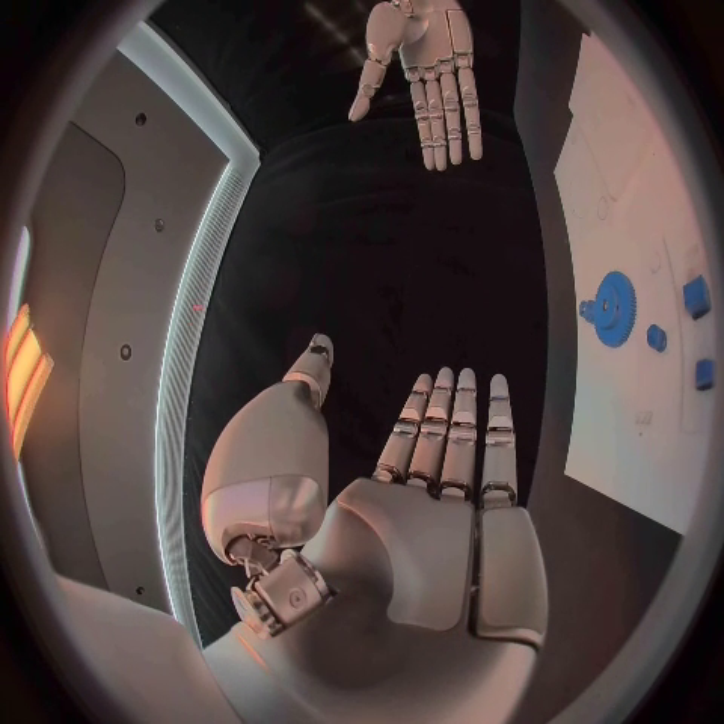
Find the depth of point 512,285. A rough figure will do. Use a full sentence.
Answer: The depth of point 512,285 is 19 in.
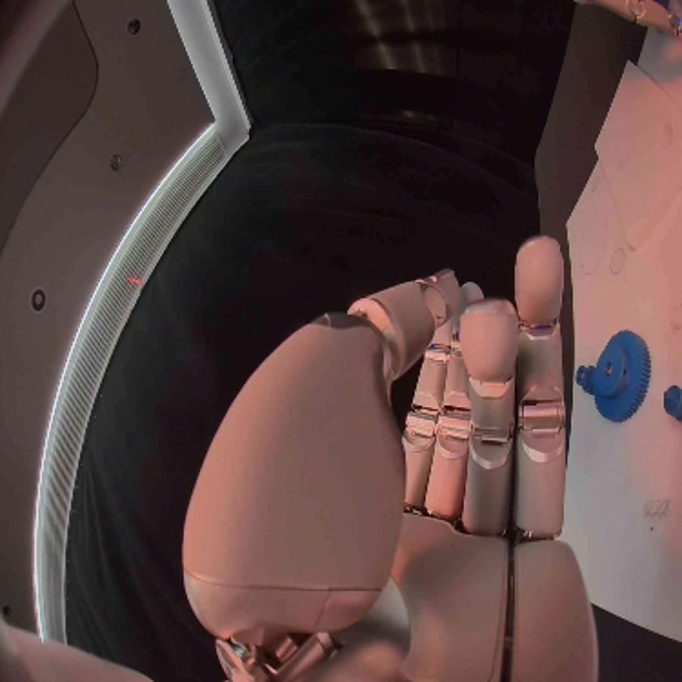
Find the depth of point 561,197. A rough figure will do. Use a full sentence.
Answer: The depth of point 561,197 is 11 in.
